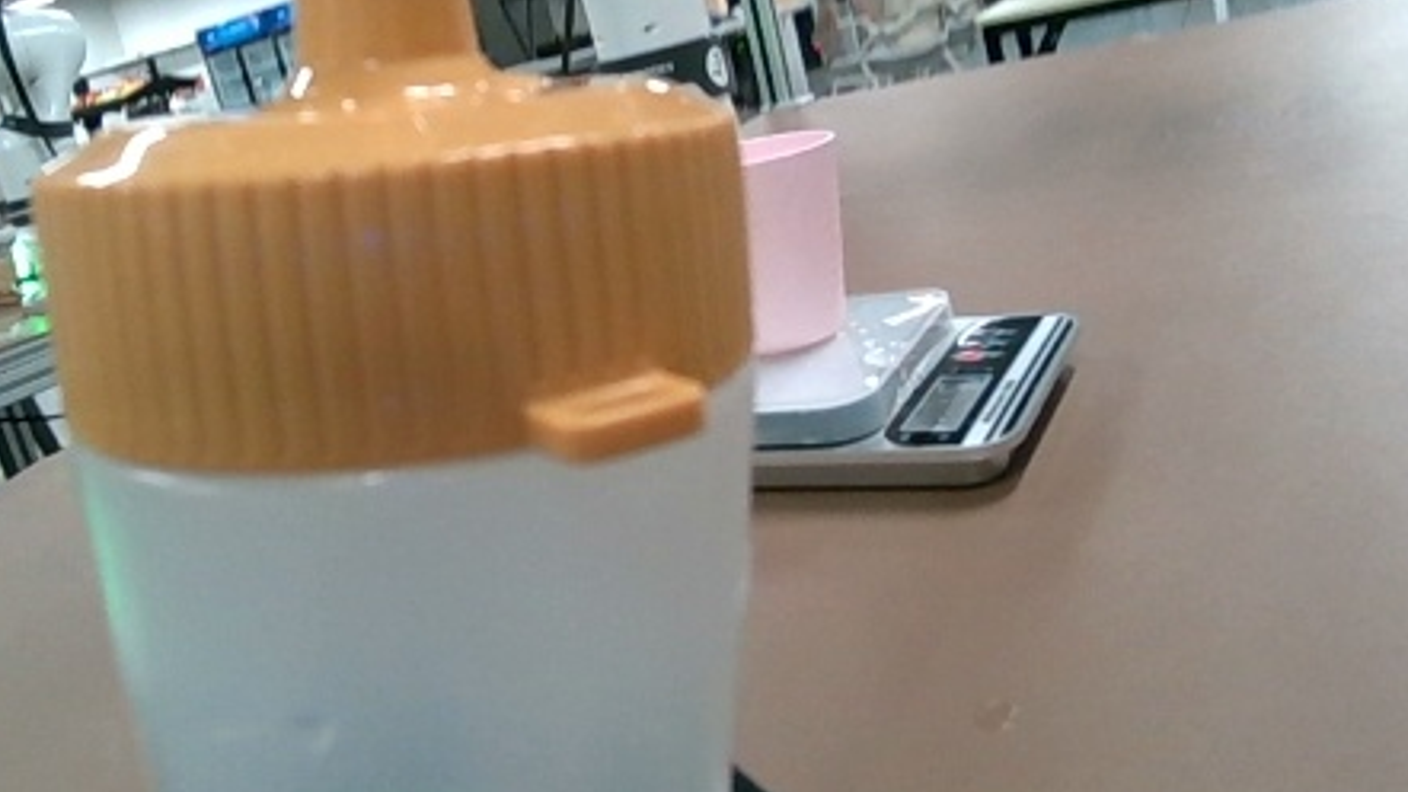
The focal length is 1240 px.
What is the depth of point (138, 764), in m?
0.396
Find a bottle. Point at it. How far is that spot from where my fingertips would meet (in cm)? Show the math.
Where the fingertips would meet: at (546, 745), depth: about 16.4 cm
Bottle: at (413, 614), depth: about 8.7 cm
Forward = object depth - fingertip depth = 8.7 - 16.4 = -7.7 cm
Right of the fingertips: about -0.4 cm
Down from the fingertips: about -3.7 cm
Distance = sqrt(forward^2 + right^2 + down^2) = sqrt((-7.7)^2 + (-0.4)^2 + (-3.7)^2) = 8.6 cm
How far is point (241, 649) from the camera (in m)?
0.087
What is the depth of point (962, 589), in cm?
37.6
